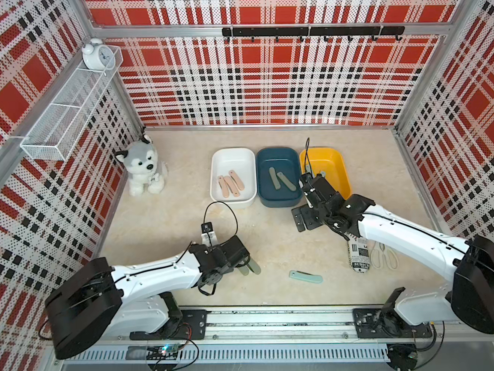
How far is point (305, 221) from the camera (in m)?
0.751
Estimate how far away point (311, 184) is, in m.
0.664
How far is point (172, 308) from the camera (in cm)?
65.8
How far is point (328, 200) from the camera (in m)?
0.638
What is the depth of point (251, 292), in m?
0.813
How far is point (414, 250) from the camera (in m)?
0.488
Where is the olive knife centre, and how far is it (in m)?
(272, 171), 1.076 m
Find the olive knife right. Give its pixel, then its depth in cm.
(292, 187), 103.2 cm
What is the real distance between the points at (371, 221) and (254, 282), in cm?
44.0
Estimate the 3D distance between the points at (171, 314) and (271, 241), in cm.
36.8
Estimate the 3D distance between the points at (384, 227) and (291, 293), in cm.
41.7
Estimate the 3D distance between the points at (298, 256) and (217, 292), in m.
0.269
